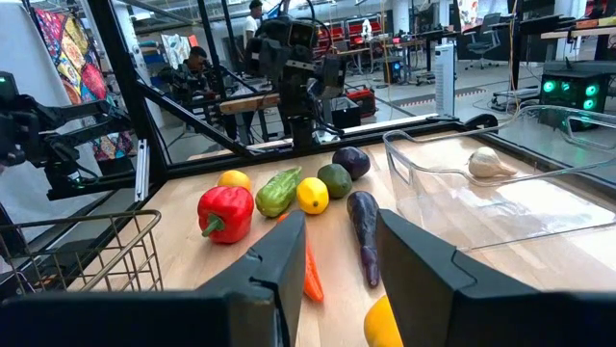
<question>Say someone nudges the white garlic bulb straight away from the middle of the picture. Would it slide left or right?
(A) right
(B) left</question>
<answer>A</answer>
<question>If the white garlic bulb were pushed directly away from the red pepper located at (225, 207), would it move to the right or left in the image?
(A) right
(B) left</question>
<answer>A</answer>
